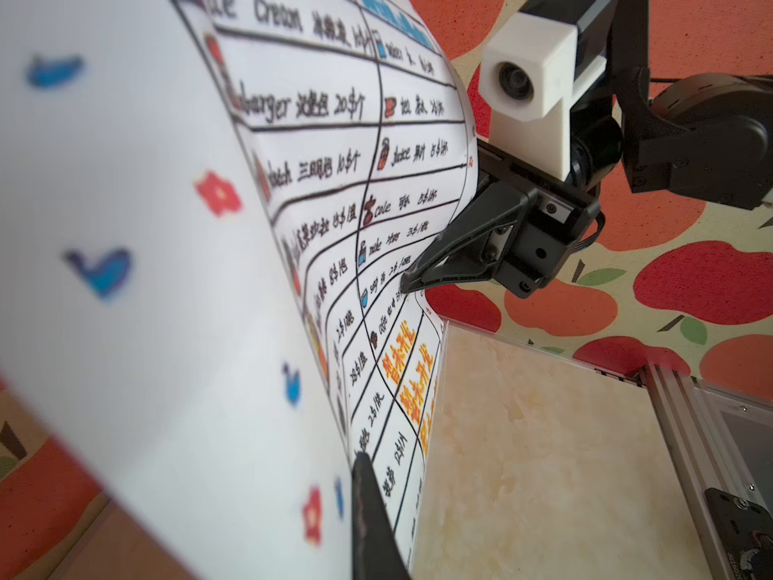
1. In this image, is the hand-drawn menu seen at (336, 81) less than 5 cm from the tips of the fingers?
No.
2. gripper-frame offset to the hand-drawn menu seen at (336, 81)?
Left: 0.4 cm, up: 9.4 cm, forward: 3.3 cm.
